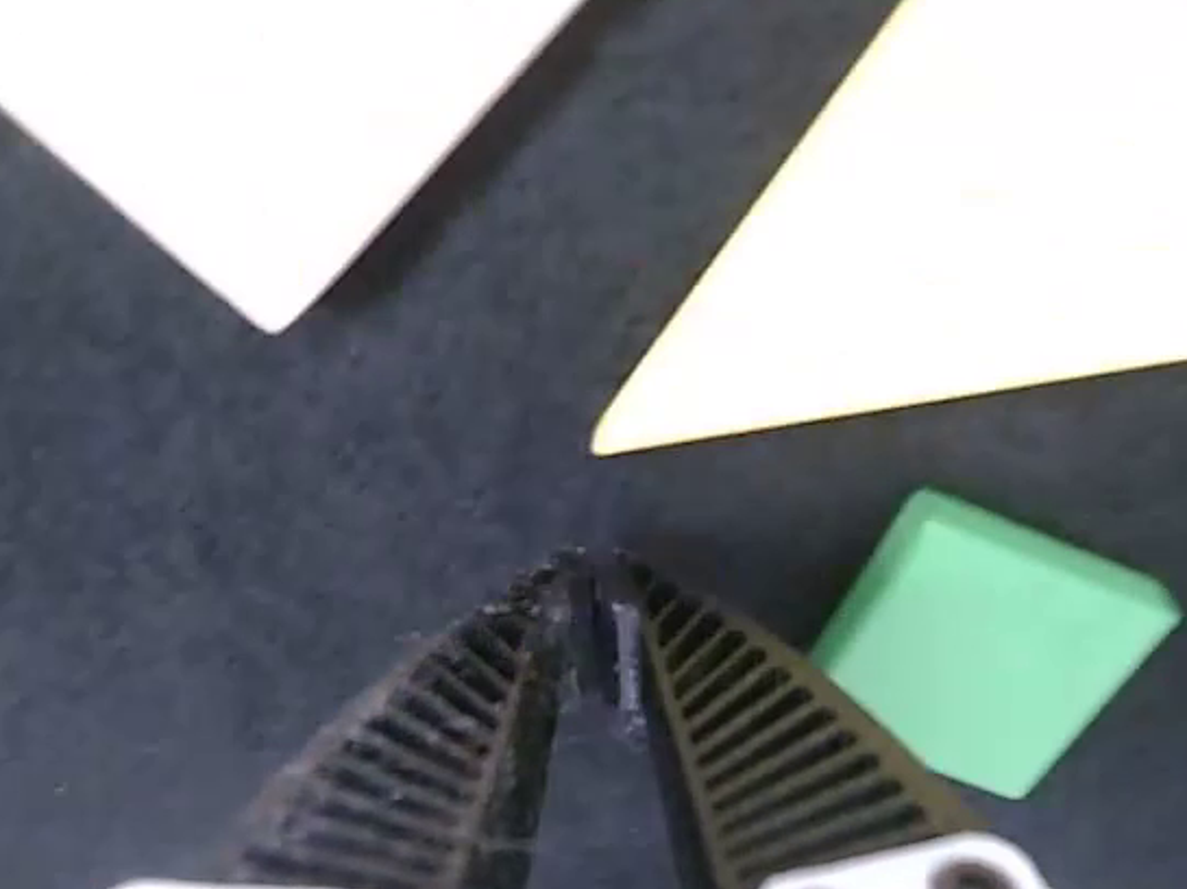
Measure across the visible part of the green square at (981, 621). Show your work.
Real span ≈ 3.6 cm
Endpoints: (884, 538), (1092, 717)
Apparent span = √((1092 - 884)² + (717 - 538)²) = 274 px
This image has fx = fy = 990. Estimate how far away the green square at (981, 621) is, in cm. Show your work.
Distance from the camera = focal length · real span / apparent span = 990 · 3.6 / 274 = 13.0 cm
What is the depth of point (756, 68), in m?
0.104
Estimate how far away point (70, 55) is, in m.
0.102
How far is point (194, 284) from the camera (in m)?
0.117
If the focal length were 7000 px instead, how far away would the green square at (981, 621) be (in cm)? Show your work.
Distance from the camera = focal length · real span / apparent span = 7000 · 3.6 / 274 = 92.0 cm
